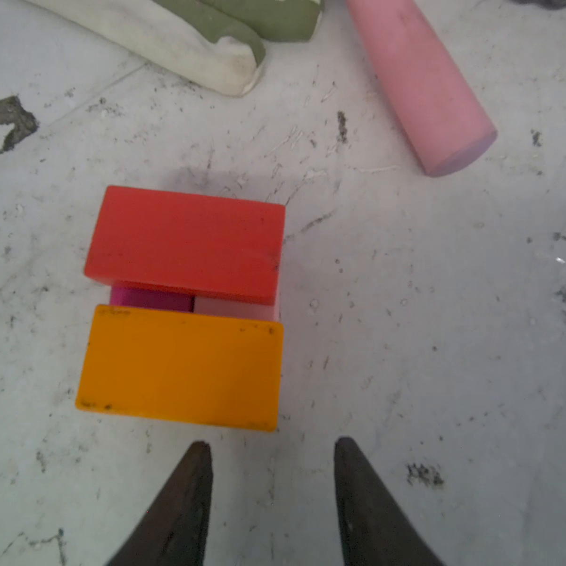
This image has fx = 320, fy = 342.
Would nudging the camera leftward bring the pink block at (125,295) closer to the middle of the view? Answer: yes
For someone looking through this camera's viewfinder, is the orange block at (172,366) on their right or left? Answer: left
Which way, right or left, should you tell someone standing in front of the camera and facing it to turn so the orange block at (172,366) is straight ahead? Answer: right
